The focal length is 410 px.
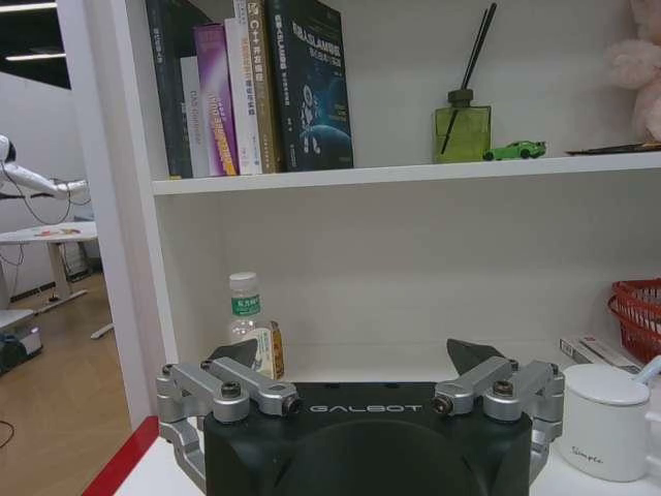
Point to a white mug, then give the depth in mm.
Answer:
[609, 419], 406 mm

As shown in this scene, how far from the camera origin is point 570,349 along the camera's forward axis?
67.1cm

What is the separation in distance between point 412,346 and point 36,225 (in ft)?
13.638

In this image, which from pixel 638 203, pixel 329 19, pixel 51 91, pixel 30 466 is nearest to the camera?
pixel 329 19

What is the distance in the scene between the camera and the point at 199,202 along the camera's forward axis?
2.064 ft

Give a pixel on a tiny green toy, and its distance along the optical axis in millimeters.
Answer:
[515, 150], 504 millimeters

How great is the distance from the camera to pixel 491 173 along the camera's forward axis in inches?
18.65

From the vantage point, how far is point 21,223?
3.600 metres

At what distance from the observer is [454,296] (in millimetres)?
737

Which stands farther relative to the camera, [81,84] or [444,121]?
[81,84]

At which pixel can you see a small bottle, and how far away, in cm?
(246, 321), 55.8 cm

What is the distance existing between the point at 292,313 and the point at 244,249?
0.150m

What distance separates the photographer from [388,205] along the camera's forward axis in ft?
2.337

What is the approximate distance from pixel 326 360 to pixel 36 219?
4077 millimetres

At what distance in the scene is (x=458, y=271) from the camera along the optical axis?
72.8 cm

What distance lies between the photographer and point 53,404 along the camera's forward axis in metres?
1.964

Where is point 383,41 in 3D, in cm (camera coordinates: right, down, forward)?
(8.2, -34.2, 65.3)

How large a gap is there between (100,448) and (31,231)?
7.327ft

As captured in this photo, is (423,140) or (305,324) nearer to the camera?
(423,140)

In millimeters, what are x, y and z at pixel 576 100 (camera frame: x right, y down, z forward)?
(393, -248, 652)
